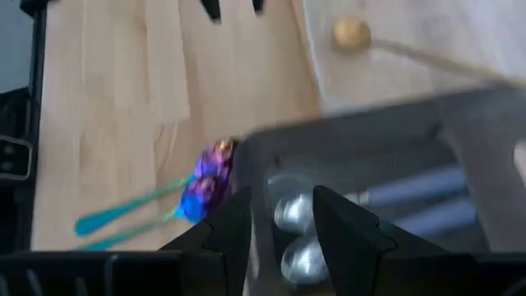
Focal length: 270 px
Before grasping the gold spoon seen at column 352, row 33, should you move the gripper right?

Yes.

gripper pushed 10 cm where it points... still short of the gold spoon seen at column 352, row 33?

Yes.

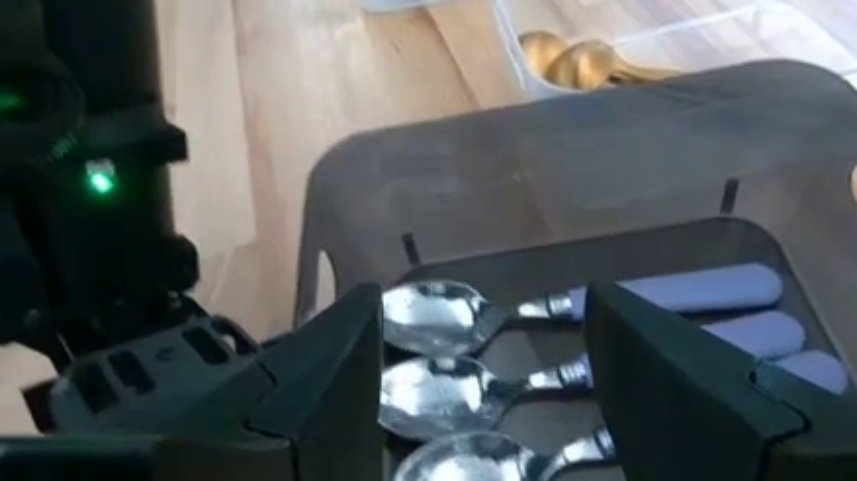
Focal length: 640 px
Before grasping the grey tray seen at column 595, row 192, should you move the gripper right?

Yes.

gripper pushed 21 cm where it points... still short of the grey tray seen at column 595, row 192?

No.

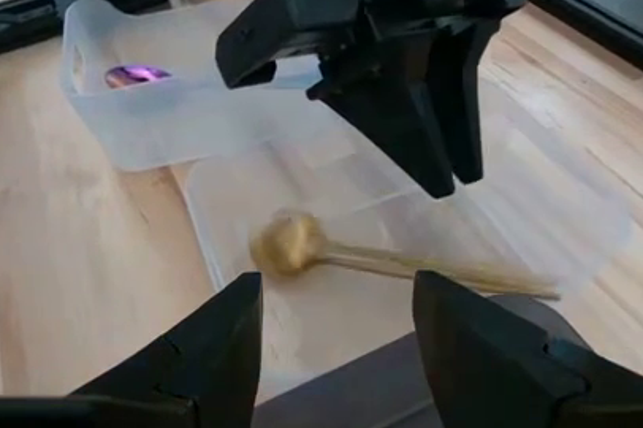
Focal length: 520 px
gripper pushed 42 cm where it points... still short of the gold spoon seen at column 325, row 249?

No.

